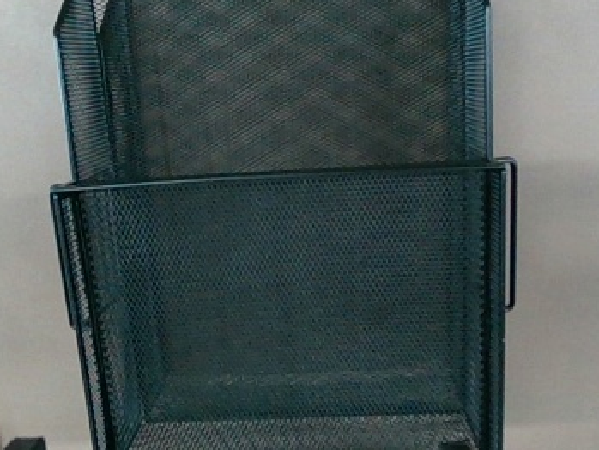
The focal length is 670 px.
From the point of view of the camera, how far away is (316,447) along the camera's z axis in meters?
0.438

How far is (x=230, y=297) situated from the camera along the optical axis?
1.736 ft

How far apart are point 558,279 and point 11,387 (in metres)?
0.462

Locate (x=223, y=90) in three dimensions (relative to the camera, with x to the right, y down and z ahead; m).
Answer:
(-0.057, -0.101, 0.498)

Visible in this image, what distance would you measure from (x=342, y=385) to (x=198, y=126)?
23.7 centimetres

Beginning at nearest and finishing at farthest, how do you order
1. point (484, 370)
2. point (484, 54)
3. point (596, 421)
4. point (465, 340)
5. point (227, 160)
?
point (484, 54), point (484, 370), point (465, 340), point (227, 160), point (596, 421)

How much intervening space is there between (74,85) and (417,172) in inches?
8.13

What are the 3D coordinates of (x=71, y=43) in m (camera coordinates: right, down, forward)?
(-0.134, -0.107, 0.387)

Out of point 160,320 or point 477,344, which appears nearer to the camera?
point 477,344

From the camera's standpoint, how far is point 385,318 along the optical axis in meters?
0.528

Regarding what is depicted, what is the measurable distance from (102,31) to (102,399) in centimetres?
23.9

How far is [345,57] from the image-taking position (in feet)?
1.605

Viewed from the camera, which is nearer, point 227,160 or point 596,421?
point 227,160

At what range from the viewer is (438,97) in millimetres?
493

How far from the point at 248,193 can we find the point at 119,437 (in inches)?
7.74

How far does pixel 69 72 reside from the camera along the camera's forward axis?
38.1cm

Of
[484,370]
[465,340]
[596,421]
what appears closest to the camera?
[484,370]

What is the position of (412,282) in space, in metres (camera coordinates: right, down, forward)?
(0.088, 0.045, 0.520)

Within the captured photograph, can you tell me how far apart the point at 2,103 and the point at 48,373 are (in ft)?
0.741

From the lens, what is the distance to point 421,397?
1.737 feet

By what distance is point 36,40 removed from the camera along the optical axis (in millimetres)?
497

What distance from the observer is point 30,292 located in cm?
54.3

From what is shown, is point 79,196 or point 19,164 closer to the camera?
point 79,196
